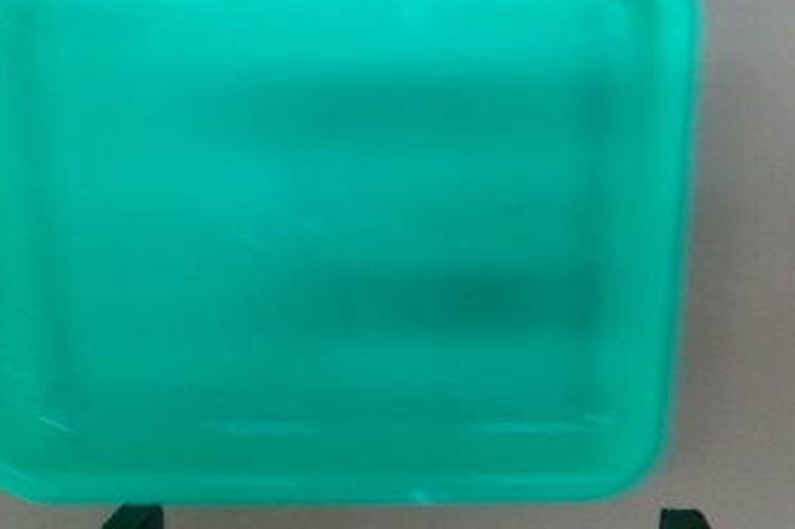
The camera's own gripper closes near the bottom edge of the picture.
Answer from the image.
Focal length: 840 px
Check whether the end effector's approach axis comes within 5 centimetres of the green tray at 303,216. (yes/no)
No
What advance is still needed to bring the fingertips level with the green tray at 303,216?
23.0 centimetres
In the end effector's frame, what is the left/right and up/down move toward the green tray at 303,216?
Left by 6.6 centimetres, then up by 3.9 centimetres
